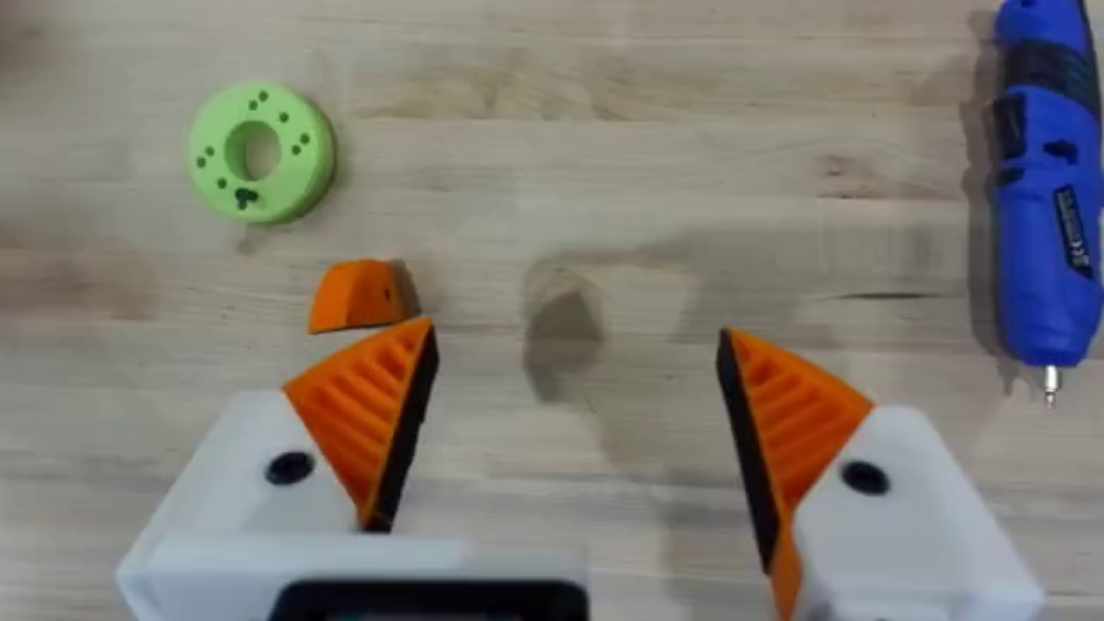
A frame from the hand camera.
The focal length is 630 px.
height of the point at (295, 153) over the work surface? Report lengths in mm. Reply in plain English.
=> It's 17 mm up.
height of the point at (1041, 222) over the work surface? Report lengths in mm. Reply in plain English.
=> Its height is 37 mm.
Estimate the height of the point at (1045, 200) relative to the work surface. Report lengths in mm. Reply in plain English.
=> It's 38 mm up.
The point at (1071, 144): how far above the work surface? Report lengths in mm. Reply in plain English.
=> It's 41 mm up.
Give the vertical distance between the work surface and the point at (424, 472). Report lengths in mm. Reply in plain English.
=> It's 0 mm up.
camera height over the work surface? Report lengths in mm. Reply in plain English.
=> The camera is at 395 mm.
